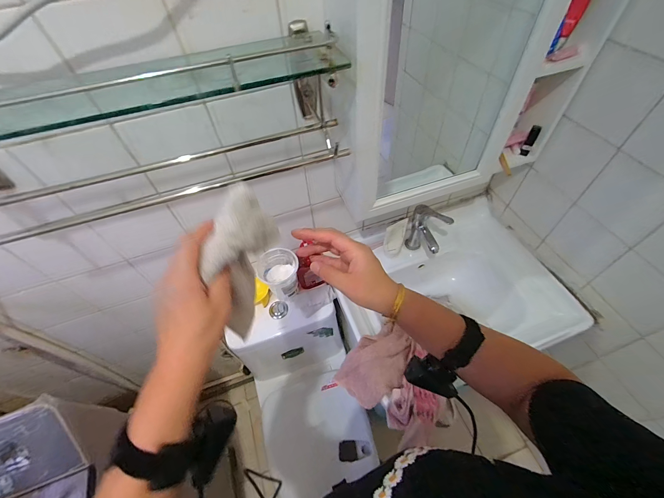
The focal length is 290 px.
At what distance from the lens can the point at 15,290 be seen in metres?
0.67

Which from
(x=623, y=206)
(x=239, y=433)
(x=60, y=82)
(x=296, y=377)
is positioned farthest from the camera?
(x=239, y=433)

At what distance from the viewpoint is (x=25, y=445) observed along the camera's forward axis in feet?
1.61

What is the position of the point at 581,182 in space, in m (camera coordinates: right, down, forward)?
(0.626, -0.166, 0.735)

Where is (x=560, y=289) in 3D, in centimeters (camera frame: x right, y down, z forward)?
(65.6, 11.5, 84.3)

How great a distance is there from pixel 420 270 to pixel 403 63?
96.3 cm

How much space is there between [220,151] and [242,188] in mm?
373

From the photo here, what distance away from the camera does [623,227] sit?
65.1 cm

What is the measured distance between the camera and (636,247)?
0.64 metres

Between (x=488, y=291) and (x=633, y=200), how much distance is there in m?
0.44

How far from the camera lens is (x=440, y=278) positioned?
1021mm

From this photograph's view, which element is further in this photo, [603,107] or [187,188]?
[603,107]

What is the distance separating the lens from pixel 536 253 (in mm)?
885

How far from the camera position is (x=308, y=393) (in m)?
1.02

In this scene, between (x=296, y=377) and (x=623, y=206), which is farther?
(x=296, y=377)

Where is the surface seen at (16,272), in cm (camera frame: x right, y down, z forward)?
(-67.8, 5.0, 63.1)

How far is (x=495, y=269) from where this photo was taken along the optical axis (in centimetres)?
95.7

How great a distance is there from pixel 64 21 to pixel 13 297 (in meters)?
0.64

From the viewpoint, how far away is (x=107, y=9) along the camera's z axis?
1.344ft

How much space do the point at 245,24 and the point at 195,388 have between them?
503mm

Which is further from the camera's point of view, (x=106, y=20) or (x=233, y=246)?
(x=106, y=20)

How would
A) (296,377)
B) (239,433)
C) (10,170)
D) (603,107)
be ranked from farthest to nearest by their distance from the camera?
1. (239,433)
2. (296,377)
3. (603,107)
4. (10,170)

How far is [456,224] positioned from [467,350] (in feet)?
2.52
